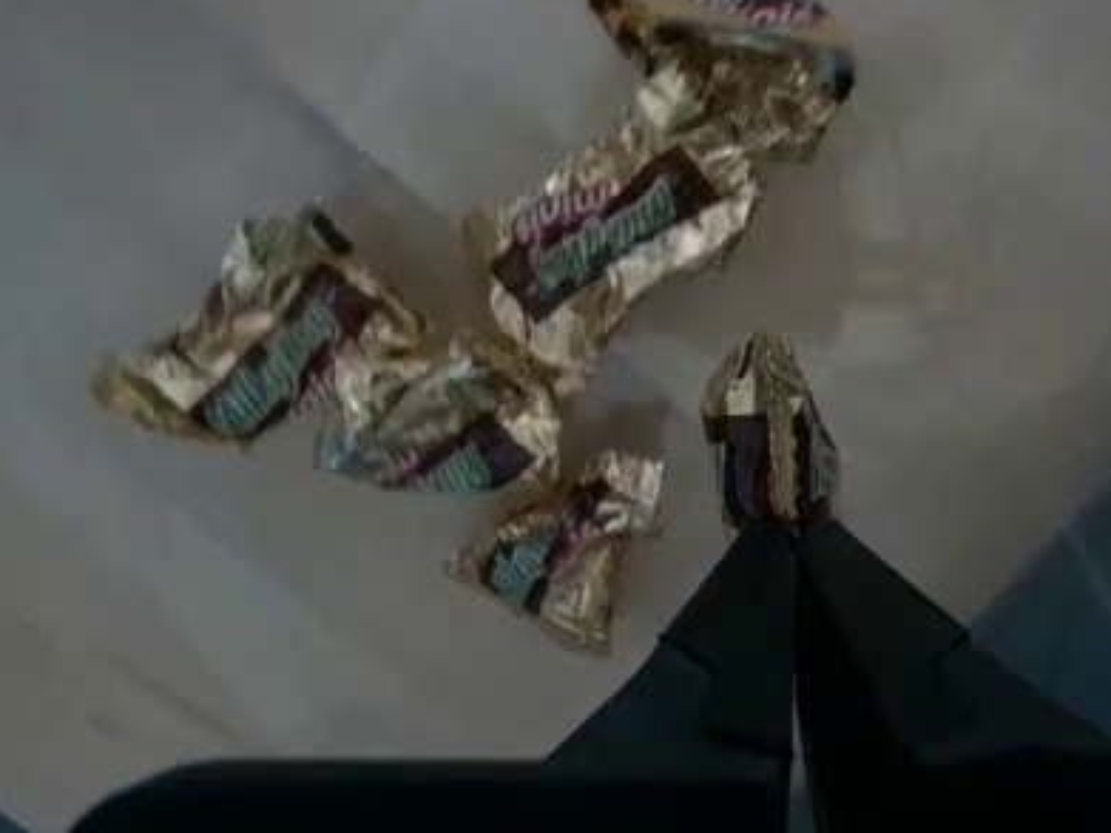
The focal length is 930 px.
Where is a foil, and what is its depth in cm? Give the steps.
Position in the image: (629, 220)
Edge pixels: (497, 324), (717, 131)
Span in pixels = √((717 - 497)² + (324 - 131)²) = 293 px
True span ≈ 4.9 cm
Depth = focal length × true span / span in pixels = 930 × 4.9 / 293 = 15.6 cm
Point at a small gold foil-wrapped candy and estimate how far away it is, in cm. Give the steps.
Position in the image: (444, 422)
Edge pixels: (331, 413), (558, 413)
Span in pixels = 558 - 331 = 227 px
True span ≈ 4.1 cm
Depth = focal length × true span / span in pixels = 930 × 4.1 / 227 = 16.8 cm
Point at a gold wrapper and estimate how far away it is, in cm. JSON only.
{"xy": [299, 308], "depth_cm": 16.0}
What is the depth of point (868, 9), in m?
0.164
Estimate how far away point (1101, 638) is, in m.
0.182
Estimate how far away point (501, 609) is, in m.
0.201
